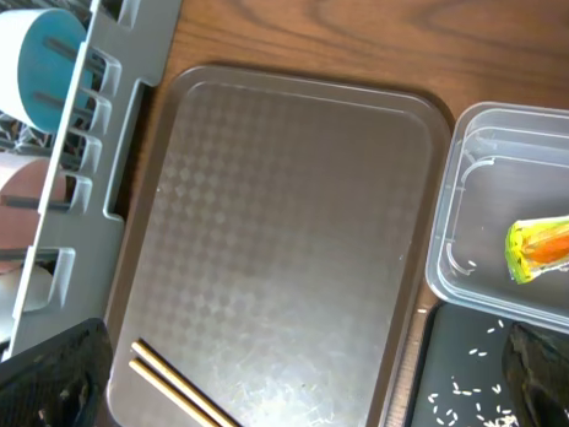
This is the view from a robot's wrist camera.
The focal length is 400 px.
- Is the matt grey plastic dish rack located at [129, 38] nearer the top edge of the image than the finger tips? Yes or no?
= yes
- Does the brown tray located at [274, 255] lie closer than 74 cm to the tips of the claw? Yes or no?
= yes
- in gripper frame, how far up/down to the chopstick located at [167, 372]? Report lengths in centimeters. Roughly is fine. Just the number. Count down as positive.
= +25
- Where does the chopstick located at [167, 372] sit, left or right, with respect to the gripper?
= left
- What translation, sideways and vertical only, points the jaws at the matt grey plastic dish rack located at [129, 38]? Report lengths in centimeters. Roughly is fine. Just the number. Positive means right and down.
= -18, -6
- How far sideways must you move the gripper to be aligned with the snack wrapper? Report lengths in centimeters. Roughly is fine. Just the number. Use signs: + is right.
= +19
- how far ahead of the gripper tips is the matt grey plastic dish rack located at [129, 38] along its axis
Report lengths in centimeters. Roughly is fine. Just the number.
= 36
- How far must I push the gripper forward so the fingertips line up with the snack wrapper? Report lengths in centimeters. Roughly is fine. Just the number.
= 20
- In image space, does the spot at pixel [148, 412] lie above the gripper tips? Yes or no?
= no
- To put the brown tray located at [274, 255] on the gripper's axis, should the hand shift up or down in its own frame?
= down
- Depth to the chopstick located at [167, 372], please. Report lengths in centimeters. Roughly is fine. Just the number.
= 41
